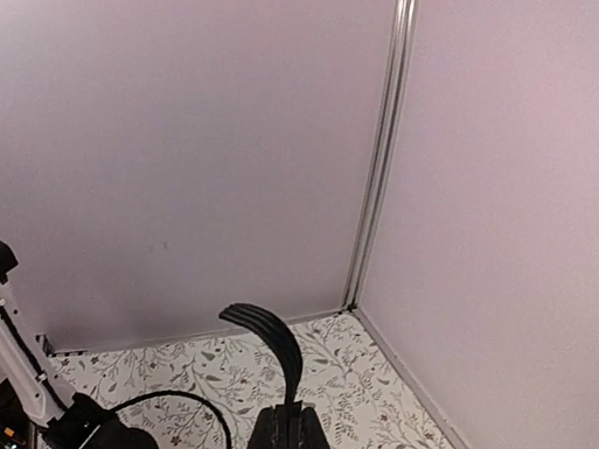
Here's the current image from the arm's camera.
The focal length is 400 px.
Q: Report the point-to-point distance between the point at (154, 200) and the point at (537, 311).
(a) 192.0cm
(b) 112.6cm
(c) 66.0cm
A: c
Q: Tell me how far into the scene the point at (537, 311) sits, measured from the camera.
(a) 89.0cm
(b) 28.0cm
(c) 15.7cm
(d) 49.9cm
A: d
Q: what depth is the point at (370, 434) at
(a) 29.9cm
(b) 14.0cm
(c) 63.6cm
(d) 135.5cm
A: c
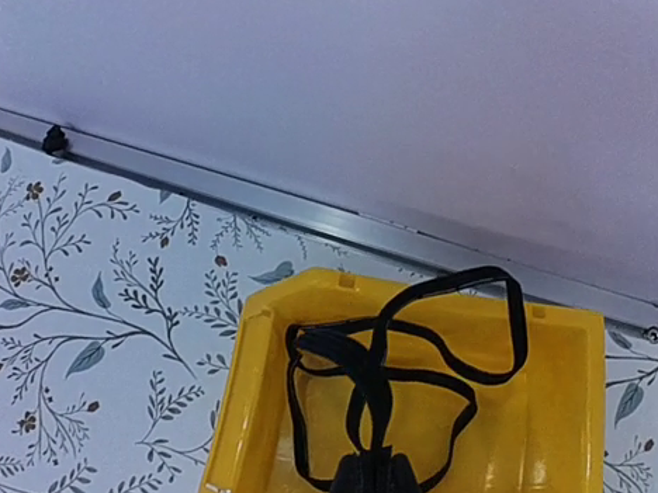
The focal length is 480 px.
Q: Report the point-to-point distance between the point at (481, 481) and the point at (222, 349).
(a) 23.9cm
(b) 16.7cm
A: b
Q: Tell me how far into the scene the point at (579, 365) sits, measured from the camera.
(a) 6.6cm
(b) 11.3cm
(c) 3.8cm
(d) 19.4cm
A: d
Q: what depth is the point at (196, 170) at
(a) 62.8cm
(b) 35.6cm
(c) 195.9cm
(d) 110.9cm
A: b
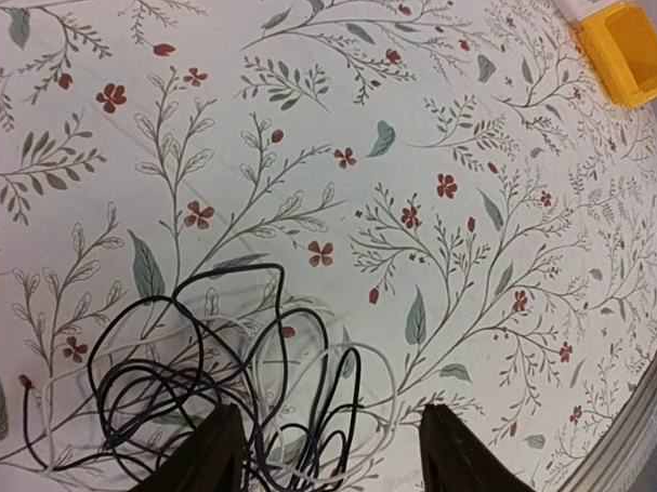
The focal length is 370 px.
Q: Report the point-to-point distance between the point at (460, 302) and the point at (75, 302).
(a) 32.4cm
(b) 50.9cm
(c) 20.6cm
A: c
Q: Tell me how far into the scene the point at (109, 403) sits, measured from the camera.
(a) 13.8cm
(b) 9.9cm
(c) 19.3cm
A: a
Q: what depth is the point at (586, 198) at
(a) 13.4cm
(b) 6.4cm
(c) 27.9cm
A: c
